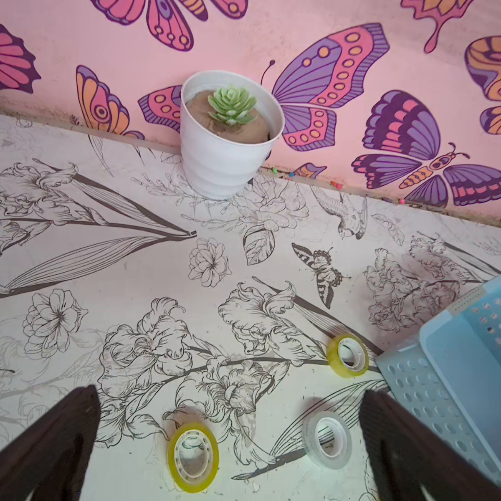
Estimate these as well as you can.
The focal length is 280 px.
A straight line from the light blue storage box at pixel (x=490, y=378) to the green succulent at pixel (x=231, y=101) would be 19.1 inches long.
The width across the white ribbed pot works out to 4.8 inches.
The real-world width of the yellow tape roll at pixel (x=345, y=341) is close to 2.0 inches.
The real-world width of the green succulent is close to 2.1 inches.
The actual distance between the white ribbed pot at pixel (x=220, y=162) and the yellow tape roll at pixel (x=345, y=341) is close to 10.0 inches.
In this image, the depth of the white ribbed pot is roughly 13.1 inches.
